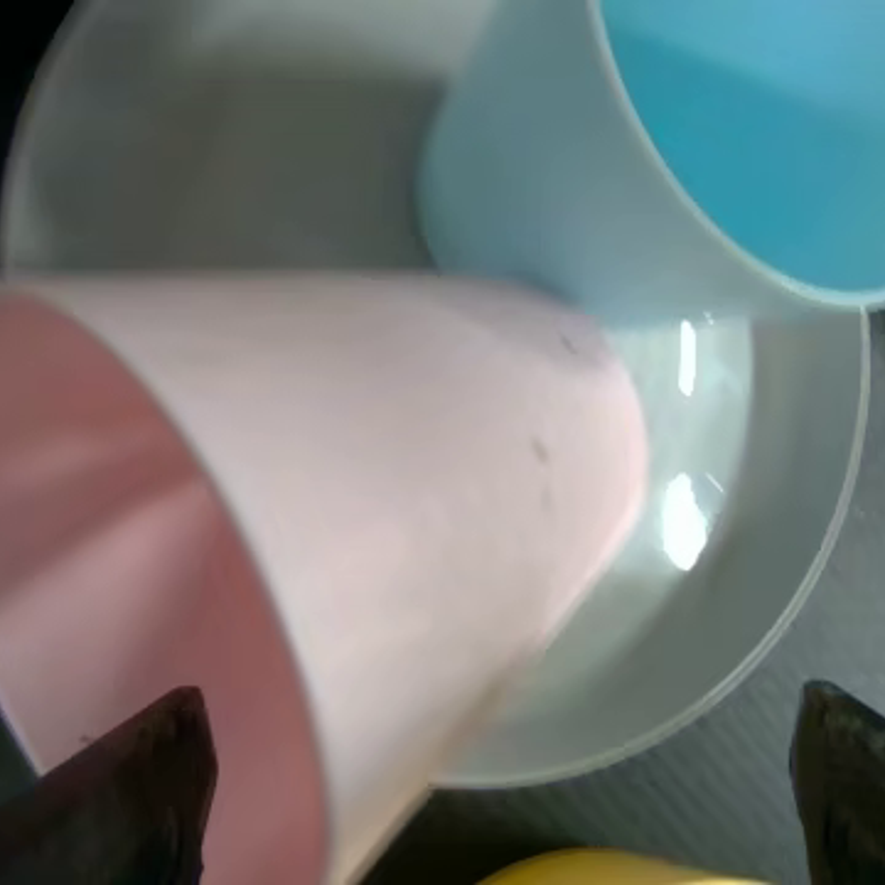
Suppose something hits the blue cup seen at 770,114 on the side opposite the pink cup seen at 279,480. Does the blue cup seen at 770,114 move left or right in the image?
Answer:
Left
If this image had been mistakenly mirrored left-to-right, on which side of the pink cup seen at 279,480 would the blue cup seen at 770,114 appear, left or right?
Answer:
Left
